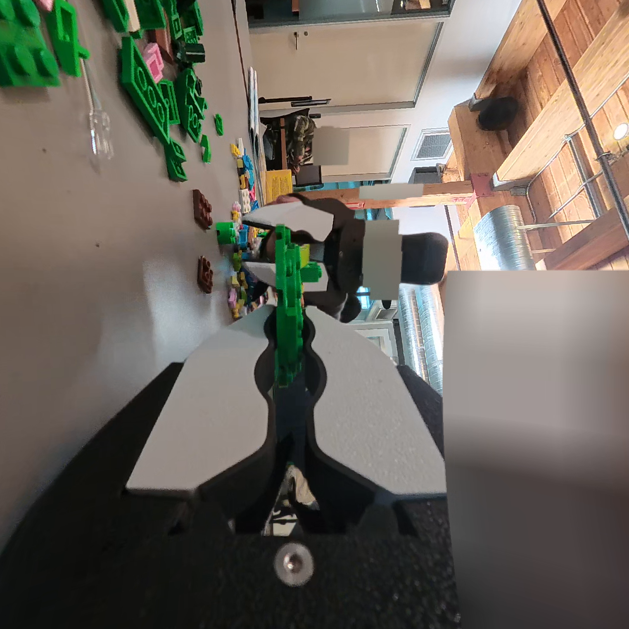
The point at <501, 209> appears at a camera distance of 323 centimeters.
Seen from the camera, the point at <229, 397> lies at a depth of 8 centimeters.
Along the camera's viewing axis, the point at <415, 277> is 30 centimeters out.
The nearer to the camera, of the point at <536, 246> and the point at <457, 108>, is the point at <536, 246>.
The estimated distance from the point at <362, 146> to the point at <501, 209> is 256 centimeters.
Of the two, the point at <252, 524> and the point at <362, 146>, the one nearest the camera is the point at <252, 524>.
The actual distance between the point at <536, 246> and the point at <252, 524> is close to 449 centimeters.
